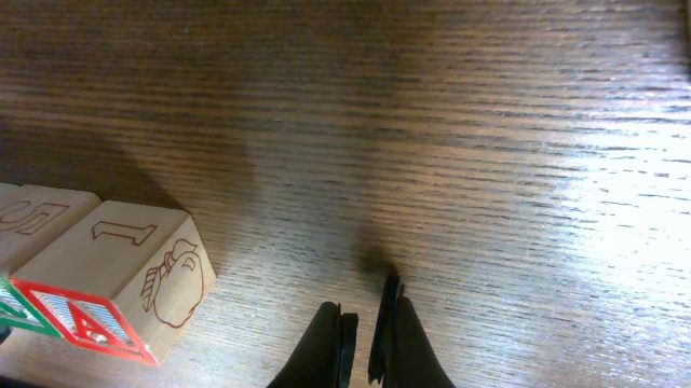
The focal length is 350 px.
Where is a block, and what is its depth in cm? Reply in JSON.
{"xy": [119, 280], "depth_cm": 8.0}
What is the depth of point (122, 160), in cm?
9.3
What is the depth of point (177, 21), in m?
0.066
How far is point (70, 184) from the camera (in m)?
0.105
